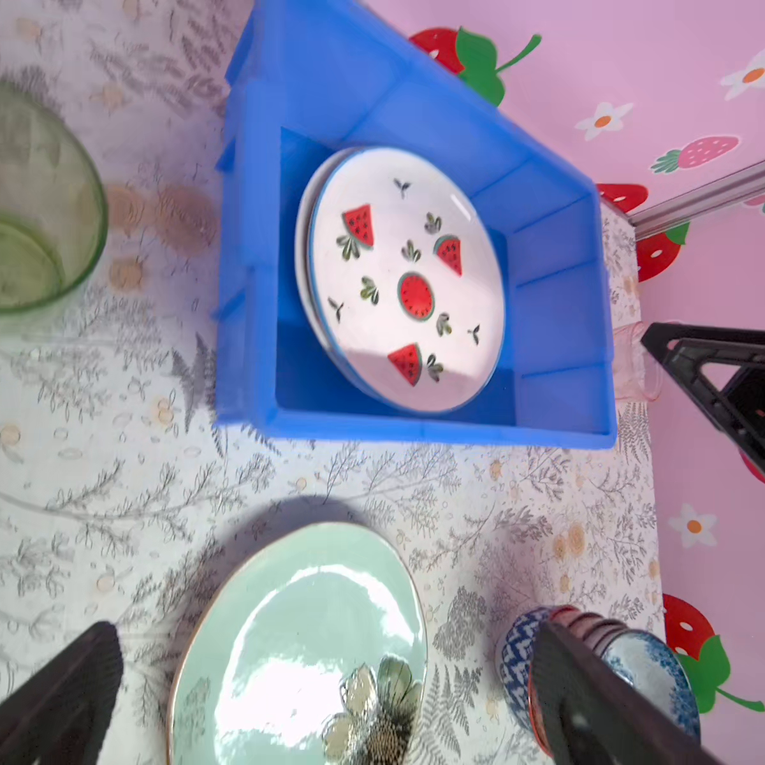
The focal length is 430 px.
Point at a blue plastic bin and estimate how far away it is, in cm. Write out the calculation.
Position in the image: (332, 83)
Edge pixels: (416, 440), (418, 48)
Size in pixels = √((418 − 416)² + (440 − 48)²) = 392 px
True size ≈ 24.3 cm
Distance = focal length × true size ÷ size in pixels = 430 × 24.3 ÷ 392 = 26.7 cm
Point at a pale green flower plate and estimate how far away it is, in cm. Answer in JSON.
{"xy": [298, 686], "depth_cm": 30.1}
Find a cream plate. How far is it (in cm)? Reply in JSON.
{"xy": [405, 269], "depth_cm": 35.5}
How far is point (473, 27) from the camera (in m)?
0.45
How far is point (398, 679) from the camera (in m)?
0.34
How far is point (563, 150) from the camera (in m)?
0.61
